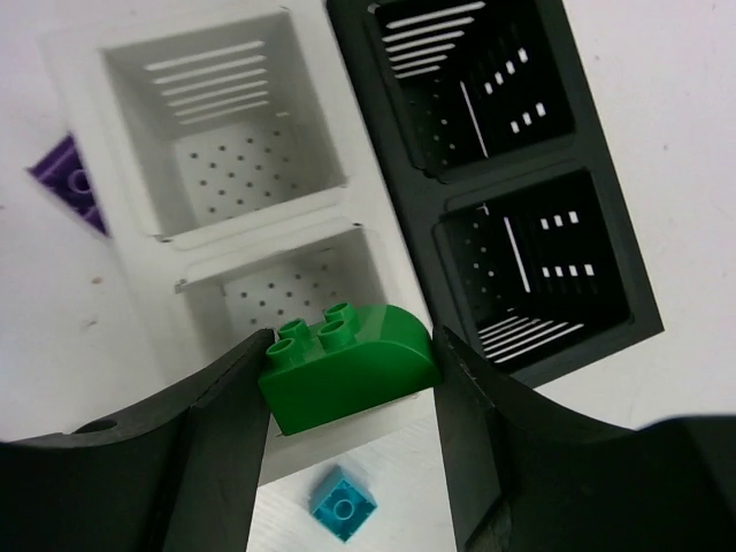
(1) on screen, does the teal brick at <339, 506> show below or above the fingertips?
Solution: The teal brick at <339, 506> appears below the fingertips in the picture.
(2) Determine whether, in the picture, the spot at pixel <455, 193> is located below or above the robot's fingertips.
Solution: The spot at pixel <455, 193> appears above the robot's fingertips in the picture.
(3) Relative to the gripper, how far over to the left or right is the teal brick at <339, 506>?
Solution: I'd say 1.5cm to the left.
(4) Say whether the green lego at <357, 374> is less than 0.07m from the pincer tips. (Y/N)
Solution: Y
